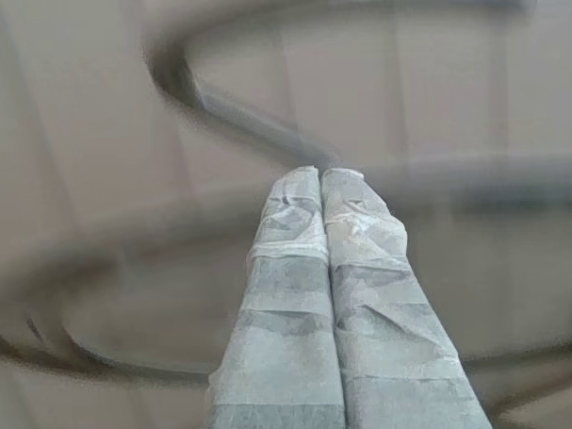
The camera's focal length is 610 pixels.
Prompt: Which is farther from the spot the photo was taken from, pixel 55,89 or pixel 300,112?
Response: pixel 300,112

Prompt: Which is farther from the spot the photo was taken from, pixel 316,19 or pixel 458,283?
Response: pixel 458,283

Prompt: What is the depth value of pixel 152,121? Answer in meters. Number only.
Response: 0.364

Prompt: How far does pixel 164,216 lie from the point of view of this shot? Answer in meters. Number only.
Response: 0.392

